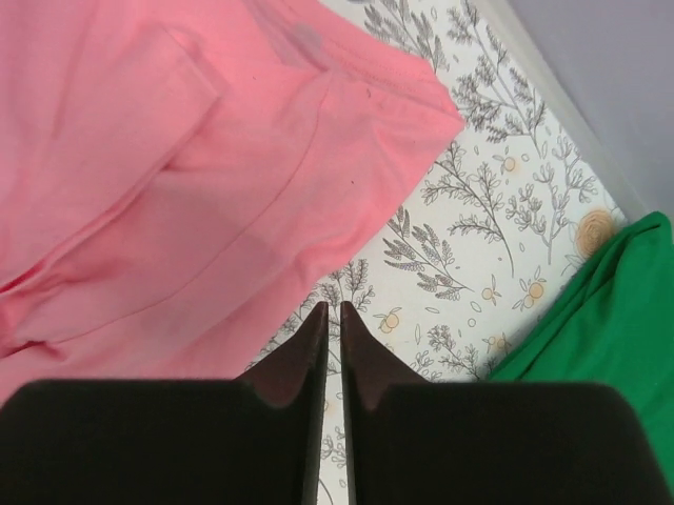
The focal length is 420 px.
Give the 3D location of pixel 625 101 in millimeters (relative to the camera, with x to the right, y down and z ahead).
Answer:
(191, -104, 272)

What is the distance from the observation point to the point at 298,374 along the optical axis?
0.273 feet

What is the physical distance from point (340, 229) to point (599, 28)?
197mm

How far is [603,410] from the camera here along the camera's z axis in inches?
1.26

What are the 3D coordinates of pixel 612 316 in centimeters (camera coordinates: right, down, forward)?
(18.6, 4.0, 27.6)

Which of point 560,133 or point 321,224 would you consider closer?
point 321,224

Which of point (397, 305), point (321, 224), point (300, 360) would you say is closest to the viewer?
point (300, 360)

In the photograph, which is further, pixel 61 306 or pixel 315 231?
pixel 315 231

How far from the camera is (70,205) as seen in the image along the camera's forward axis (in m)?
0.199

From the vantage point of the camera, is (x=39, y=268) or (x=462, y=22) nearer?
(x=39, y=268)

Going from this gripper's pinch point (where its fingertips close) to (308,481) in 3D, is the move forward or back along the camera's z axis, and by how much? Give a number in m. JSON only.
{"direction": "back", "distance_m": 0.053}

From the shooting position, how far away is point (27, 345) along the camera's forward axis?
0.190 meters

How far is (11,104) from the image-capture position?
192 mm

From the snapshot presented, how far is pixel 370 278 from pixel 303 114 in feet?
0.346

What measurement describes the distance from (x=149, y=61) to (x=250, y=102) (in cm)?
5.2

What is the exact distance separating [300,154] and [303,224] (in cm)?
4.1

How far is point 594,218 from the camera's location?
1.010 ft

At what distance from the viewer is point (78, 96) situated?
19.9 cm

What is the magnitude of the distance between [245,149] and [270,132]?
0.056ft

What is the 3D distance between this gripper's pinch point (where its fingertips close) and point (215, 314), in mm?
93

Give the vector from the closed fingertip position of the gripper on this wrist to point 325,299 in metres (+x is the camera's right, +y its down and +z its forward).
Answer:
(-0.006, 0.007, 0.103)

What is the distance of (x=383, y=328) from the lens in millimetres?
267

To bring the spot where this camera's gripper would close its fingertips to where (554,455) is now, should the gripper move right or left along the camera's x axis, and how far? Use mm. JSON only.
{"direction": "right", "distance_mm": 17}

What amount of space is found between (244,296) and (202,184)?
2.52 inches

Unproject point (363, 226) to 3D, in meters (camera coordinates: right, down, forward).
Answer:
(0.016, -0.018, 0.249)

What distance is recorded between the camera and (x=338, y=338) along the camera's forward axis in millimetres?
258

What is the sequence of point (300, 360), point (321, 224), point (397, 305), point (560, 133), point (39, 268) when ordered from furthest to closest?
point (560, 133) → point (397, 305) → point (321, 224) → point (39, 268) → point (300, 360)
